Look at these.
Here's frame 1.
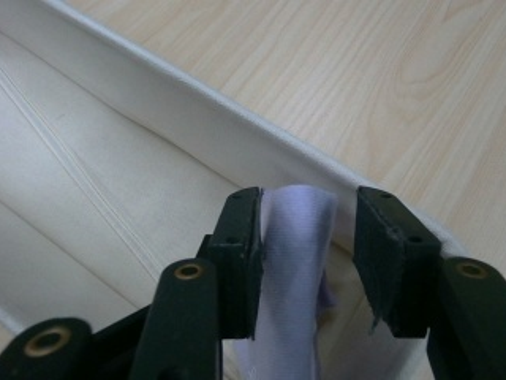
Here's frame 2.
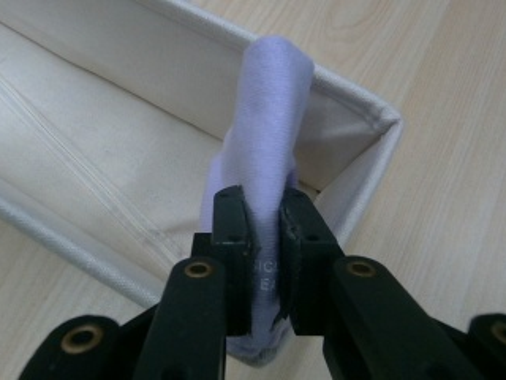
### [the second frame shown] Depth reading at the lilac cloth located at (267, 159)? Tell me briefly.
94 mm.

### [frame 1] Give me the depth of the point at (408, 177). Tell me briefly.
217 mm from the camera.

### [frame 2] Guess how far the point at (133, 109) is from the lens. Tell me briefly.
Roughly 223 mm.

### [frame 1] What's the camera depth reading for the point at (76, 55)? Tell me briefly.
I'd estimate 193 mm.

